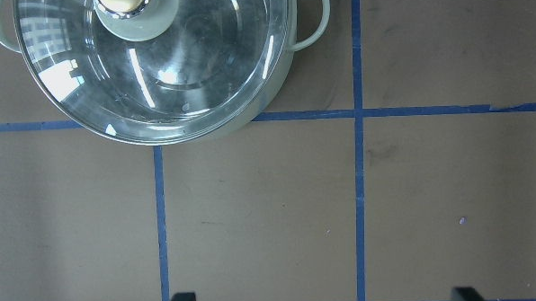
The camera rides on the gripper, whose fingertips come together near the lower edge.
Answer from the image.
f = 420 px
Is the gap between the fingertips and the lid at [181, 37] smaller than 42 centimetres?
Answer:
Yep
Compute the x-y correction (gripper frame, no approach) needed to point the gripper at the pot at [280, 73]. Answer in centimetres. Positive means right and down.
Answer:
-2.2, -10.4
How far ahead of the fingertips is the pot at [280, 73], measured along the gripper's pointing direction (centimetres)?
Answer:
23.9
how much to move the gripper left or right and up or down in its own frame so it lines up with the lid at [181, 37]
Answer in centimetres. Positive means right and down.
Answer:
-11.9, -14.0
